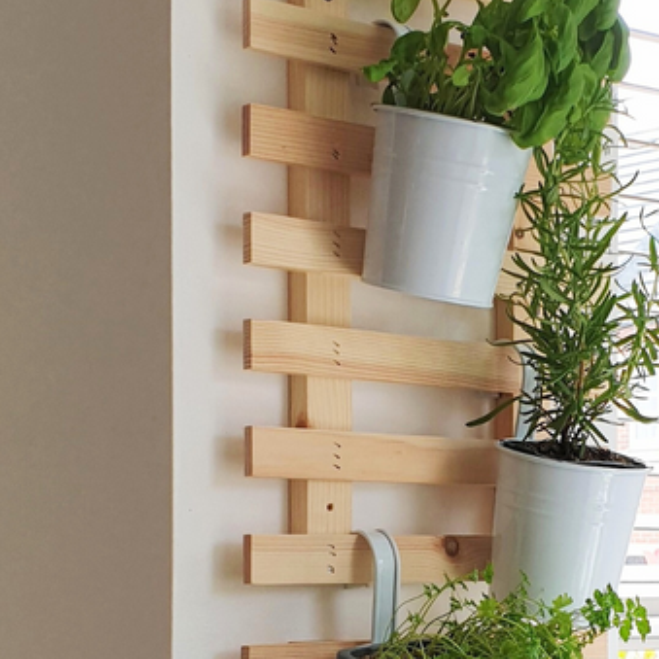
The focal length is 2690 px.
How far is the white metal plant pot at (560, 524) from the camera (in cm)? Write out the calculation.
Endpoints: (533, 442), (533, 600)
Physical span ~ 12.6 cm
Span in pixels = 600 - 442 = 158 px
Depth = focal length * physical span / span in pixels = 2690 * 12.6 / 158 = 214.5 cm
